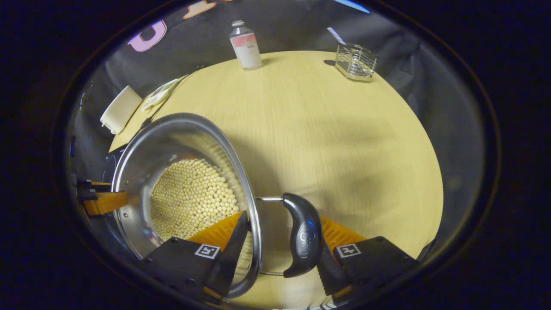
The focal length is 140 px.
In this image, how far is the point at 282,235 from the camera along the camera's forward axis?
134 mm

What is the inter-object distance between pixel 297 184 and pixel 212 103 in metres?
0.25

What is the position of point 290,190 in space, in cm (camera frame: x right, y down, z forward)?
(1.7, 4.3, 15.7)

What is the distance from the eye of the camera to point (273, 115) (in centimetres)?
21.2

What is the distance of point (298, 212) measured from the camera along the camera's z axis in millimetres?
100

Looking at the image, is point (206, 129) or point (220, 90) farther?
point (220, 90)

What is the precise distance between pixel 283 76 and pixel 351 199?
0.988 feet

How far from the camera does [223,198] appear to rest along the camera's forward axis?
15.7 cm

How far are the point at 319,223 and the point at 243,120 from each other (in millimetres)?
197

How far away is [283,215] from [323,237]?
0.218 ft

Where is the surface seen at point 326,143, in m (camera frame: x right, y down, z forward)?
(0.069, -0.023, 0.178)

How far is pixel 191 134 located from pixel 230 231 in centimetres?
13.6

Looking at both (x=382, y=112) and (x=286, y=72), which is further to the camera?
(x=286, y=72)

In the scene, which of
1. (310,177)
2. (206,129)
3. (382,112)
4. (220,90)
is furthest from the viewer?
(220,90)

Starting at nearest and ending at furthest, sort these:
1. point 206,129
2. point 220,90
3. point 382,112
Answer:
point 206,129, point 382,112, point 220,90

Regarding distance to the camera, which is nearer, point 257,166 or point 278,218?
point 278,218

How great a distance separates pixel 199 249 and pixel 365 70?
409mm

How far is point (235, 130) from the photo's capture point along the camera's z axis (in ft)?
0.68

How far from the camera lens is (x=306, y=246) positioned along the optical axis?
81mm

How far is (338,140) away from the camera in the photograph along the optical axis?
0.583 ft

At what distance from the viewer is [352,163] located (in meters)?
0.16

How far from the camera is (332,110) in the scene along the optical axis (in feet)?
0.66

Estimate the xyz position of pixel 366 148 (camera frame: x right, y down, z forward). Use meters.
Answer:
(0.129, -0.016, 0.166)
